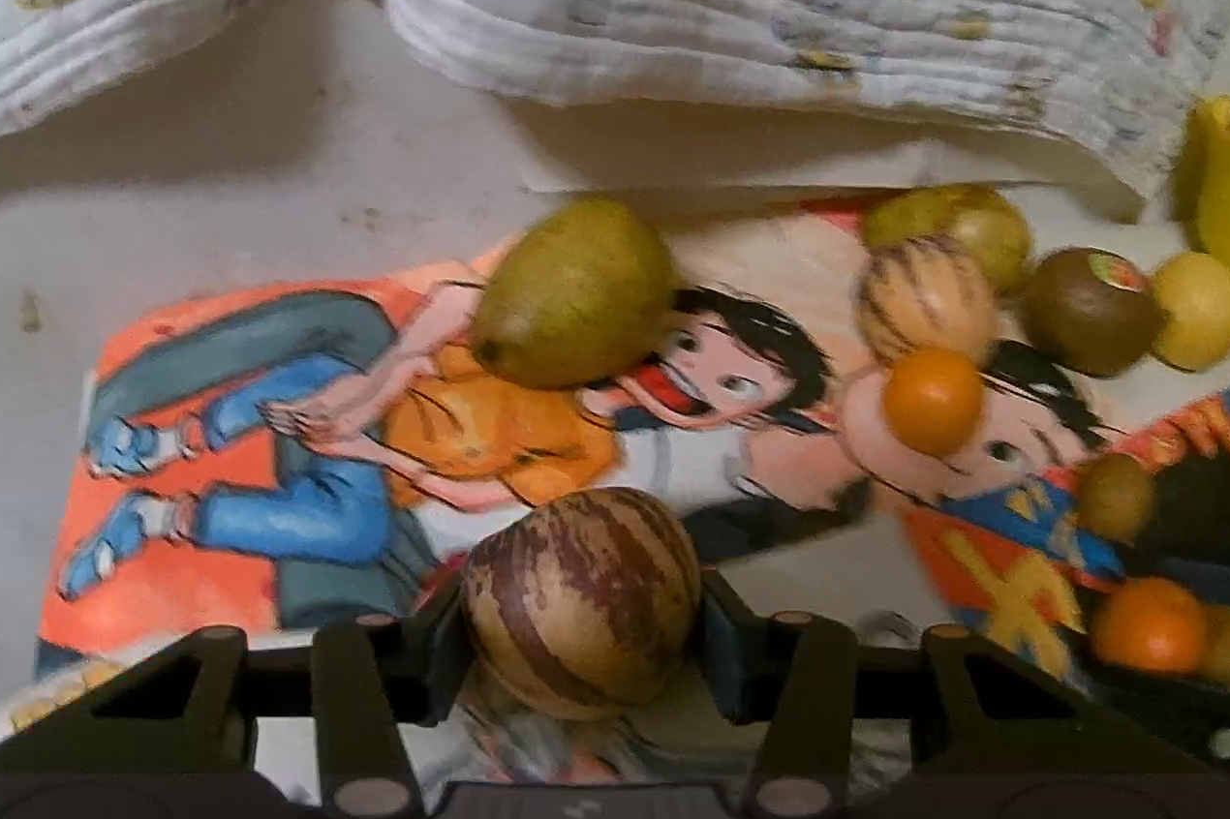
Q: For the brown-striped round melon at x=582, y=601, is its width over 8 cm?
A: Nope.
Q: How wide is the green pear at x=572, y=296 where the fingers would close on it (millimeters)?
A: Best guess: 55 mm.
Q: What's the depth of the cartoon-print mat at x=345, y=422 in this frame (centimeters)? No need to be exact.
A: The camera is 21 cm from the cartoon-print mat at x=345, y=422.
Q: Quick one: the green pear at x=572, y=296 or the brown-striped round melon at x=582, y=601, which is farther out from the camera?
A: My answer is the green pear.
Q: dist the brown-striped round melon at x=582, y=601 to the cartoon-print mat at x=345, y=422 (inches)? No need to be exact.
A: Estimated: 5 in.
